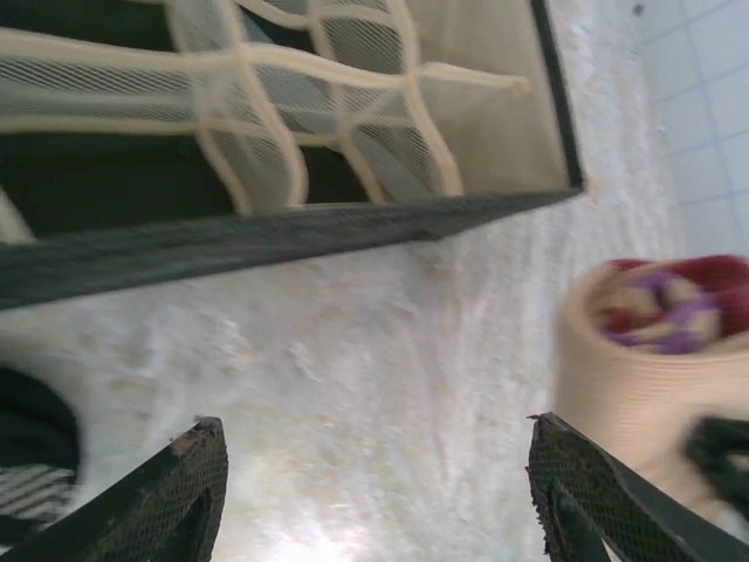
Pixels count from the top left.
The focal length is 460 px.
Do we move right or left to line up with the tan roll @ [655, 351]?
From what I can see, right.
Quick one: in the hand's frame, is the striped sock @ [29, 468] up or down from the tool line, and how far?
You'd move 6.4 cm down.
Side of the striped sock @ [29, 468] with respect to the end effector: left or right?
The answer is left.
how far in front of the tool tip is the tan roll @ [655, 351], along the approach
Approximately 2.6 cm.
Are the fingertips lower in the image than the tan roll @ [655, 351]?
Yes.
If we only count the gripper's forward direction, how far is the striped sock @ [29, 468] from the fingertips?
Approximately 4.7 cm.
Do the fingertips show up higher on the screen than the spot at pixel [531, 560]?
Yes.
